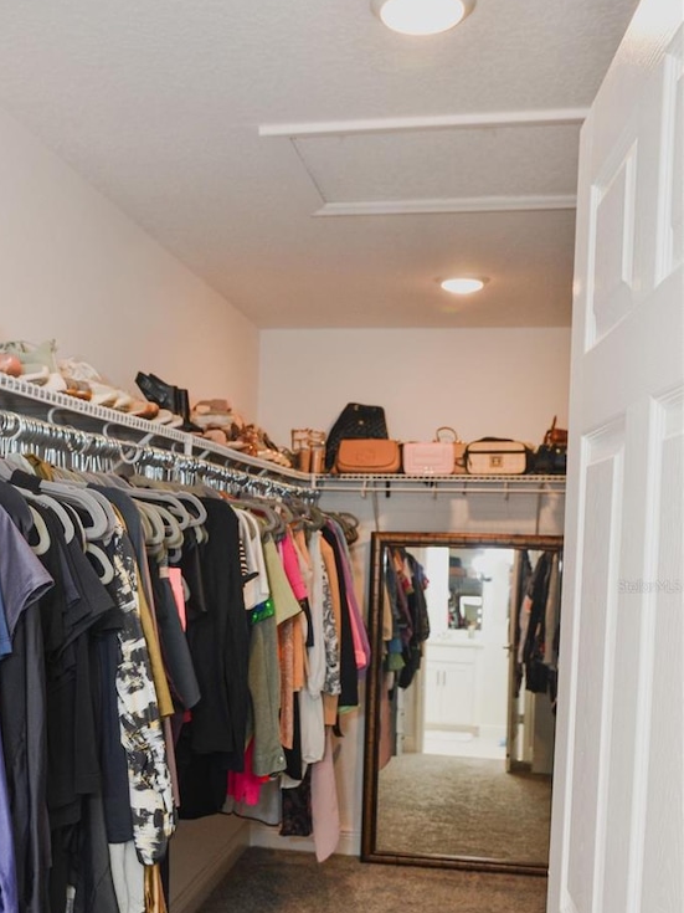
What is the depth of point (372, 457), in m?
4.250
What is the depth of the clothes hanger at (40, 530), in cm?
156.7
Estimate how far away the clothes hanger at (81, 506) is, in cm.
176.7
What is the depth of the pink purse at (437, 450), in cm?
416.4
